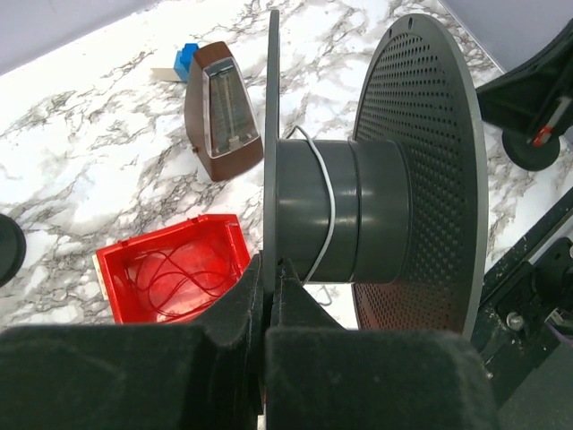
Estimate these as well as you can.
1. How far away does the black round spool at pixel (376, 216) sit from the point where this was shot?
15.4 centimetres
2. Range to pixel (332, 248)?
16.0 centimetres
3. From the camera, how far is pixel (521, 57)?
67.6 centimetres
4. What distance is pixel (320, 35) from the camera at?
63.5 centimetres
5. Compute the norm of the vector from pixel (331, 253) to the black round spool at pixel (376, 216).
2.6 centimetres
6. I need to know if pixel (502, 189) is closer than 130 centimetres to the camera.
Yep
